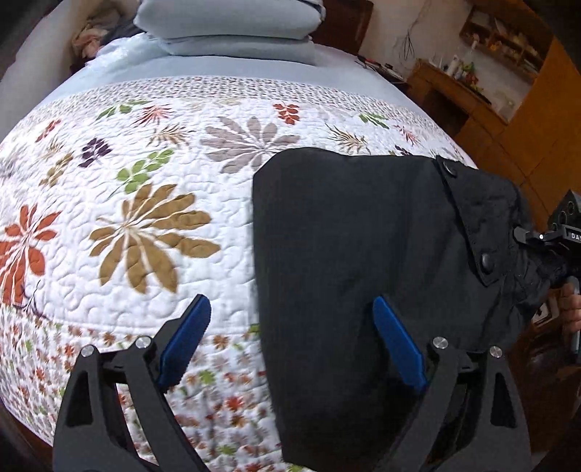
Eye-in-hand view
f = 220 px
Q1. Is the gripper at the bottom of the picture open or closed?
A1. The gripper is open, with its two fingers spread well apart.

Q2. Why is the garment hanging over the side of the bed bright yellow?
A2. It isn't yellow; it's black.

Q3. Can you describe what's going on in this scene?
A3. A dark garment is draped over the edge of a bed covered with a white quilt patterned with leaves and flowers. A gripper with blue pads reaches in from the bottom, and another gripping tool is at the right edge beside the garment. Pillows lie at the far end of the bed, with wooden furniture in the background.

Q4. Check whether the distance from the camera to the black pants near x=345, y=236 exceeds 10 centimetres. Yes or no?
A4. Yes.

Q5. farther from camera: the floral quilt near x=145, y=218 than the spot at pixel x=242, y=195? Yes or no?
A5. No.

